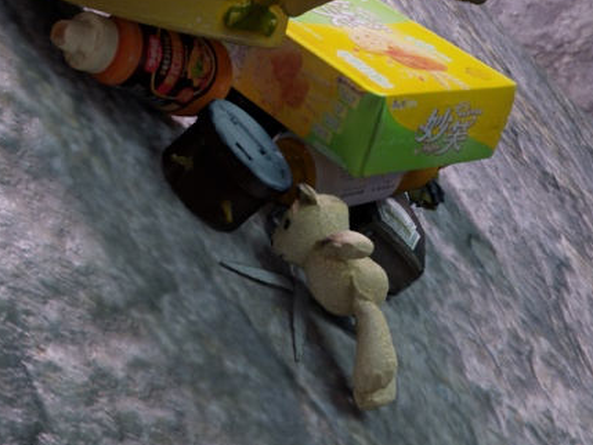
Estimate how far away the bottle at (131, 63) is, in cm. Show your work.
Opposite edges: (50, 40), (231, 83)
Actual size ≈ 13.0 cm
Apparent size = √((231 - 50)² + (83 - 40)²) = 186 px
Focal length ≈ 1270 px
Depth = focal length · actual size / apparent size = 1270 · 13.0 / 186 = 88.8 cm
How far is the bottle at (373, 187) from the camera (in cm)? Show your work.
Opposite edges: (274, 141), (436, 181)
Actual size ≈ 13.5 cm
Apparent size = √((436 - 274)² + (181 - 141)²) = 167 px
Depth = focal length · actual size / apparent size = 1270 · 13.5 / 167 = 102.7 cm
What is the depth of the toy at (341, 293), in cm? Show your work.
Opposite edges: (290, 203), (395, 397)
Actual size ≈ 14.8 cm
Apparent size = √((395 - 290)² + (397 - 203)²) = 221 px
Depth = focal length · actual size / apparent size = 1270 · 14.8 / 221 = 85.0 cm
